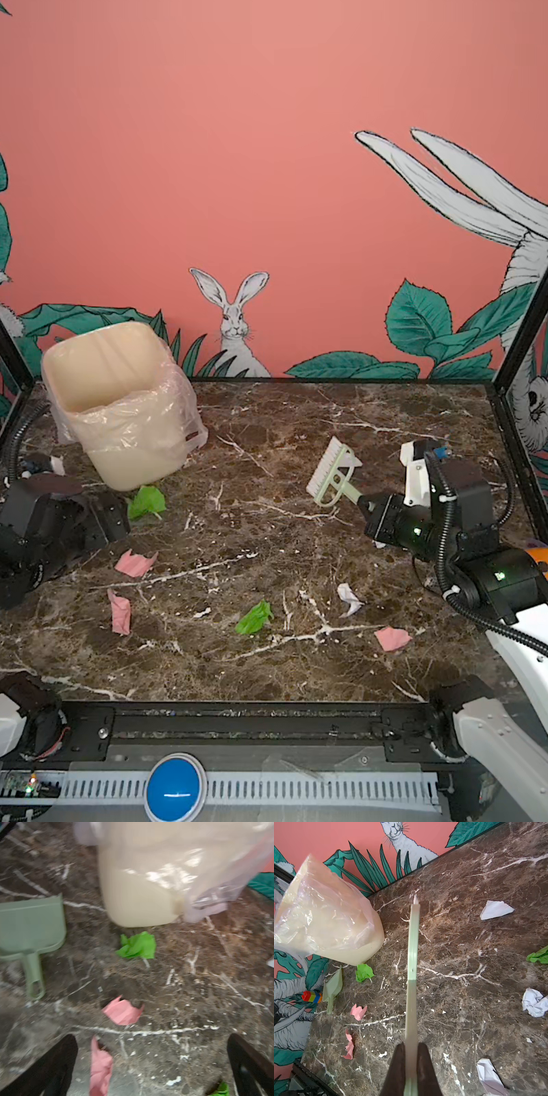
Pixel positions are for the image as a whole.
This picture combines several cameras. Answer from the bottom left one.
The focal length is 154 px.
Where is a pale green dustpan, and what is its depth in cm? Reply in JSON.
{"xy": [23, 926], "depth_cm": 28.6}
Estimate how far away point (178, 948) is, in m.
0.380
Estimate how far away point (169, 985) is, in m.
0.345
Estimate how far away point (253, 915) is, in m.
0.504
